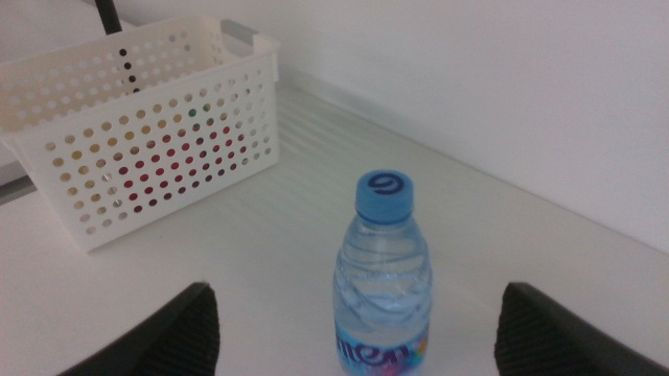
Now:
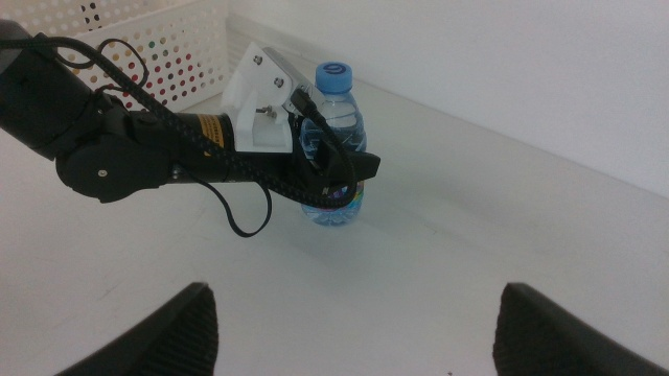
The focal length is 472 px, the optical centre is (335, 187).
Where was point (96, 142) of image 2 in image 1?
moved
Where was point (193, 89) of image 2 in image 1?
[245, 161]
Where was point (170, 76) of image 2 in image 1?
[216, 148]
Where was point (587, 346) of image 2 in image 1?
on the gripper
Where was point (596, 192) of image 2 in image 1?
out of view
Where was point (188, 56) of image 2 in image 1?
[239, 125]
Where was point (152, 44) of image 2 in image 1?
[192, 112]
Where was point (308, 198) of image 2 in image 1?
moved
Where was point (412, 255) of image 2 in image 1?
out of view
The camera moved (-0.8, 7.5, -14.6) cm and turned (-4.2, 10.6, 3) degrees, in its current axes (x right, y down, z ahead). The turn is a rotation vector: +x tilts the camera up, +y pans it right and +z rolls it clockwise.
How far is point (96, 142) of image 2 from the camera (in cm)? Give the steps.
In image 1: it moved, so can't triangulate
Depth ≈ 31.5 cm
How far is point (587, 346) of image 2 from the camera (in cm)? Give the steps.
In image 1: it moves with the camera, so can't triangulate
Depth ≈ 8.4 cm
